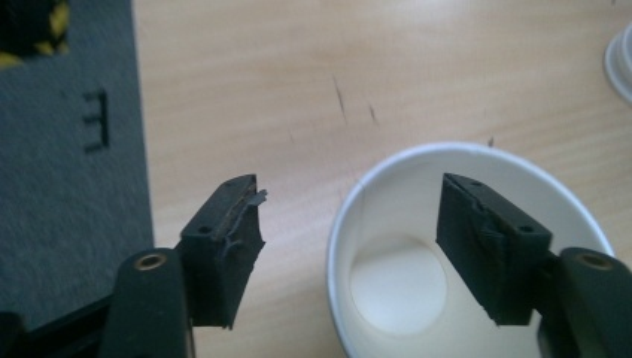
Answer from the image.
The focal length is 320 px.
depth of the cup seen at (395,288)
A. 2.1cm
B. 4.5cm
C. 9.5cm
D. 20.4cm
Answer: D
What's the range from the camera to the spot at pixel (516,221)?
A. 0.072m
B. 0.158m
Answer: A
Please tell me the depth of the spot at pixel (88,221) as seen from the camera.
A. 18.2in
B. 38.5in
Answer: B
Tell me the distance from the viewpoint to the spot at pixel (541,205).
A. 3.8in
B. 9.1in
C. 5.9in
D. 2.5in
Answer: C
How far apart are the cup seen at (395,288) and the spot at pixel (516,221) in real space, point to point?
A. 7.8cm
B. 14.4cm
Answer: B
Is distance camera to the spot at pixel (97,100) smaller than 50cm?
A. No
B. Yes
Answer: A
